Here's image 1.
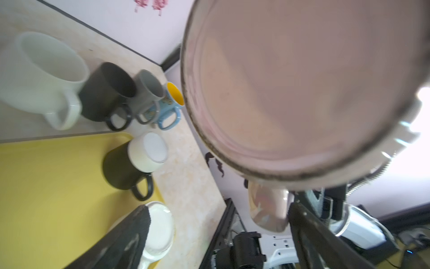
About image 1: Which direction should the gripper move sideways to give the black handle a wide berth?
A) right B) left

A)

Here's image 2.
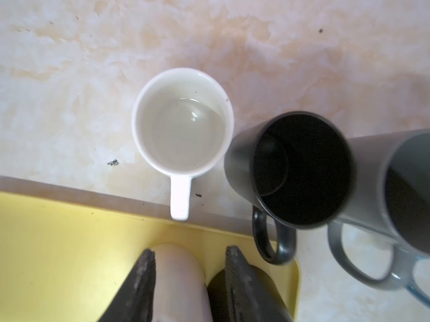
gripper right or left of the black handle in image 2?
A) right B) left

B)

